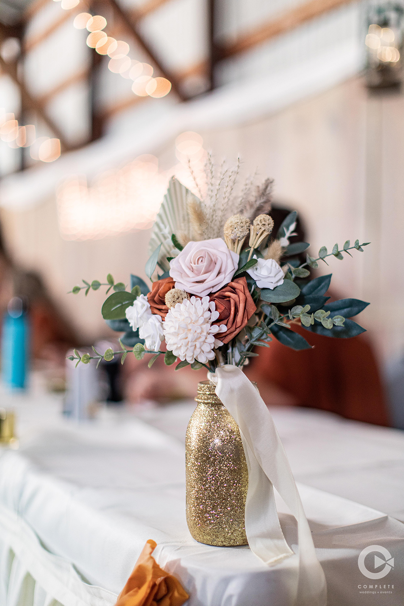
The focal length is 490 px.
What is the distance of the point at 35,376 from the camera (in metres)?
2.22

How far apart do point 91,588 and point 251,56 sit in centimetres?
305

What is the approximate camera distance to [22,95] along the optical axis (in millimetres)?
4934

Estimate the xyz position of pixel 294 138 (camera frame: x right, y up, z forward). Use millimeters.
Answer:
(513, 908, 2713)

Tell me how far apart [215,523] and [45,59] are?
216 inches

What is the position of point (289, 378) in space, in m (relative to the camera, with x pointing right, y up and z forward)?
(0.30, -0.26, 1.67)

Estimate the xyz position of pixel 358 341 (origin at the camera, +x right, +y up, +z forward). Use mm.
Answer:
(548, -136, 1717)

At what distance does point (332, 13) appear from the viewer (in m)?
2.48

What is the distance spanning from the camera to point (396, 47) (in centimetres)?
209

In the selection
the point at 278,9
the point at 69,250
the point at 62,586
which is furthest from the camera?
the point at 69,250

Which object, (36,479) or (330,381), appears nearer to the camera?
(36,479)

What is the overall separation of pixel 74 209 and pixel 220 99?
1847mm

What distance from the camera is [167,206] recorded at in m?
0.65

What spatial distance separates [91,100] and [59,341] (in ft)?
7.46

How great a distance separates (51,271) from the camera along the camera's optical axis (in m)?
5.19

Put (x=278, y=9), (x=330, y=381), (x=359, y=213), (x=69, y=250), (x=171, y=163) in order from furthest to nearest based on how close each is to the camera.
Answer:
(x=69, y=250) → (x=171, y=163) → (x=278, y=9) → (x=359, y=213) → (x=330, y=381)

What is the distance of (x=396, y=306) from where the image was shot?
2191mm

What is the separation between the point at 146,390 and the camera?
4.91ft

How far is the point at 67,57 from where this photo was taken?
4.77 meters

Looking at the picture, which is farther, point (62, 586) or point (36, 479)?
point (36, 479)

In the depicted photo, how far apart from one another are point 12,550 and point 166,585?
17.8 inches

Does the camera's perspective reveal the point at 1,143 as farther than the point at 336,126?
Yes

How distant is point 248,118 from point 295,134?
42 centimetres
